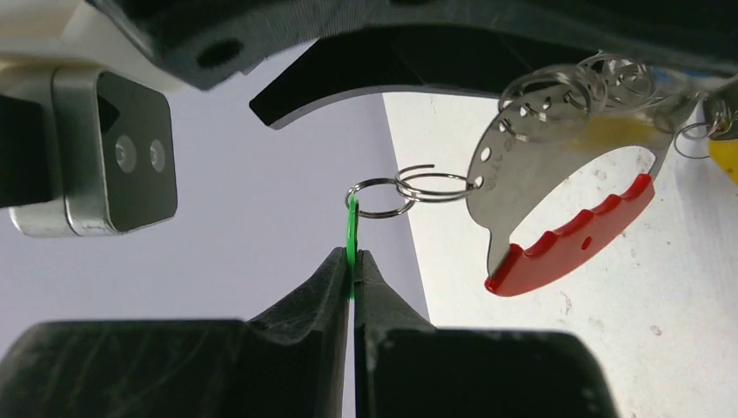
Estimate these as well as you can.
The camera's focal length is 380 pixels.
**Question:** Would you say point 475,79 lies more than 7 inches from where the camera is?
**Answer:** No.

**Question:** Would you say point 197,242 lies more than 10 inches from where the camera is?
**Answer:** Yes.

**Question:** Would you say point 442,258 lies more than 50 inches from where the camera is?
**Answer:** No.

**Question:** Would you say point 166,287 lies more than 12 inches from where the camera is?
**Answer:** Yes.

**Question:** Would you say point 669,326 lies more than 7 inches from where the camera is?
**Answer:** Yes.

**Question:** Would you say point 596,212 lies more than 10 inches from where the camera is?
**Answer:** No.

